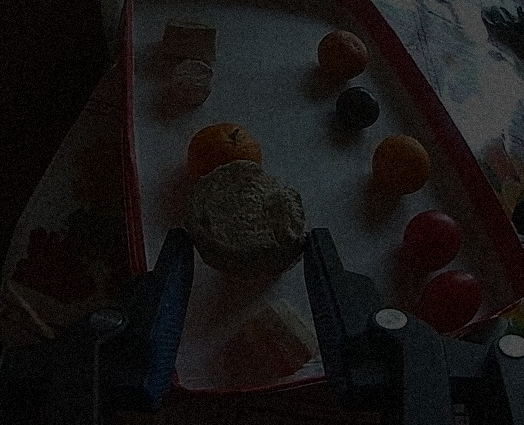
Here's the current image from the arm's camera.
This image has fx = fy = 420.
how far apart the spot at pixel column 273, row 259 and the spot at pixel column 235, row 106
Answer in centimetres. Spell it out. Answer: Fifteen centimetres
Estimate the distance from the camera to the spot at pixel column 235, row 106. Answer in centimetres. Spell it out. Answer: Twenty-four centimetres
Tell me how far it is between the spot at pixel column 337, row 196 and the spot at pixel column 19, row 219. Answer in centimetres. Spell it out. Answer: Seventeen centimetres
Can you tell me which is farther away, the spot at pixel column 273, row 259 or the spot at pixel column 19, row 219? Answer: The spot at pixel column 19, row 219
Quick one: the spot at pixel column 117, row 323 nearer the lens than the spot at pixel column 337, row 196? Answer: Yes
